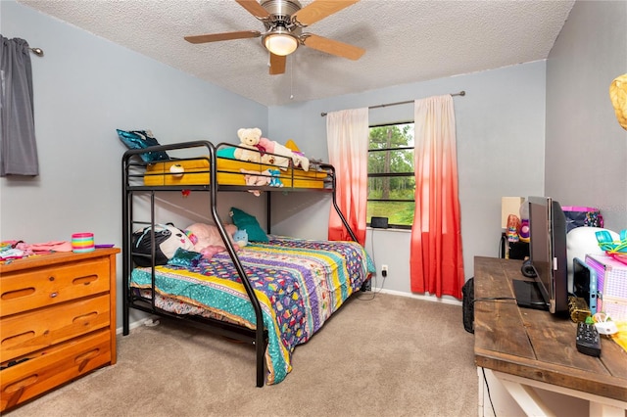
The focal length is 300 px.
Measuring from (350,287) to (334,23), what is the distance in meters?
2.15

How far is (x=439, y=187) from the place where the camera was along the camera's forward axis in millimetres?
3021

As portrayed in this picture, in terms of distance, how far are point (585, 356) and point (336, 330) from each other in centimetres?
185

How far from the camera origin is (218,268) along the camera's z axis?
2.21 metres

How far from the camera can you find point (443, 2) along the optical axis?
186 centimetres

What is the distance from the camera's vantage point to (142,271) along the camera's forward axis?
7.39ft

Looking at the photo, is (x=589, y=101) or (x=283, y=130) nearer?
(x=589, y=101)

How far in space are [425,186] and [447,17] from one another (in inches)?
60.9

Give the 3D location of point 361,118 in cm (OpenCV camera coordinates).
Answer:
(56, -103, 341)

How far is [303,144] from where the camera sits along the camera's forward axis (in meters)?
3.88

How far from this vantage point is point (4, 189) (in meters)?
1.83

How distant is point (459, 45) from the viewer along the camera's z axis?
241 centimetres

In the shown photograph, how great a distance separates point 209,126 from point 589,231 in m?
3.18

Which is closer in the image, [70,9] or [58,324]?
[58,324]

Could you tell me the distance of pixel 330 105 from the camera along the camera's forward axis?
12.1 ft

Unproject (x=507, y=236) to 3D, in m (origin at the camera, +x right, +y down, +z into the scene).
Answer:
(1.49, 0.21, 2.27)

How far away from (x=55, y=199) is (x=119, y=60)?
47.4 inches

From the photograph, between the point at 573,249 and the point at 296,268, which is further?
the point at 296,268

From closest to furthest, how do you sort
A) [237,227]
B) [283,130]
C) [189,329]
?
[189,329]
[237,227]
[283,130]

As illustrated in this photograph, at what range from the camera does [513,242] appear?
2.20 metres

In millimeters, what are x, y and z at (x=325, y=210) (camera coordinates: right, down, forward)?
(155, 31, 3760)

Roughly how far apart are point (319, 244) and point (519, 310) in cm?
216

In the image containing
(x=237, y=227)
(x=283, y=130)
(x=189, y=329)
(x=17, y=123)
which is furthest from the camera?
(x=283, y=130)
